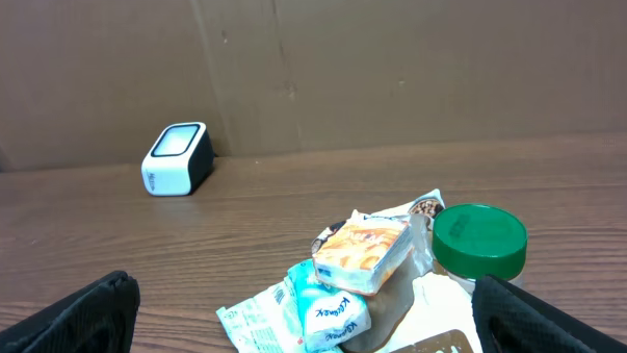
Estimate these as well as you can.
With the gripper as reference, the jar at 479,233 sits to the right.
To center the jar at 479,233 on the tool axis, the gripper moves 122 millimeters right and 76 millimeters down.
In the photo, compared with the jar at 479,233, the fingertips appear lower.
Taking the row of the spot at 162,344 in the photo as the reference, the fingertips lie above it.
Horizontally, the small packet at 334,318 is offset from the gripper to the right.
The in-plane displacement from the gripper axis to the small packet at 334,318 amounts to 15 millimeters right and 120 millimeters down.
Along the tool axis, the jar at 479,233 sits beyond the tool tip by 133 millimeters.
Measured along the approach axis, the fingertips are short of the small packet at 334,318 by 96 millimeters.
